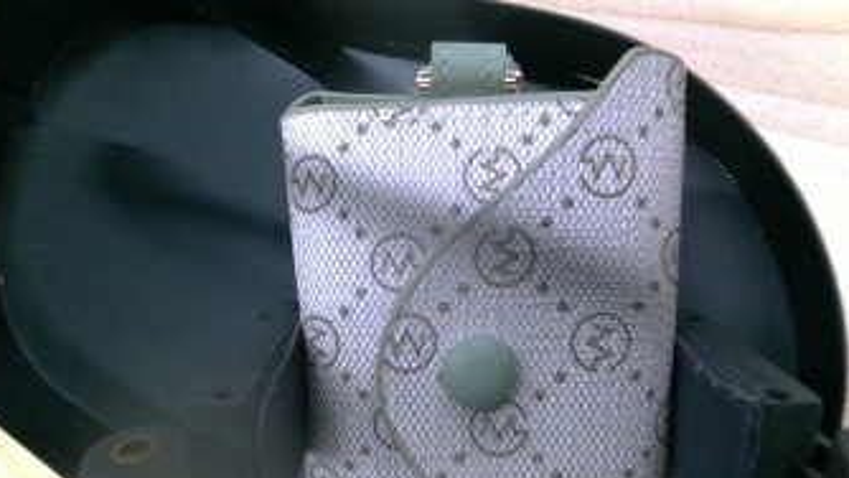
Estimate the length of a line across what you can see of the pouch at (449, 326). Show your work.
True size ≈ 5.4 cm
Edges: (303, 326), (674, 326)
Size in the image = 674 - 303 = 371 px
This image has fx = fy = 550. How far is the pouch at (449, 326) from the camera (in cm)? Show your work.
Depth = focal length × true size / size in the image = 550 × 5.4 / 371 = 8.0 cm
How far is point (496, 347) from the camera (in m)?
0.077
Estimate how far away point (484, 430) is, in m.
0.079
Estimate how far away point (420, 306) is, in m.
0.078
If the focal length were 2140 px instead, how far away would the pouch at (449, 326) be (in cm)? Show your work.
Depth = focal length × true size / size in the image = 2140 × 5.4 / 371 = 31.1 cm
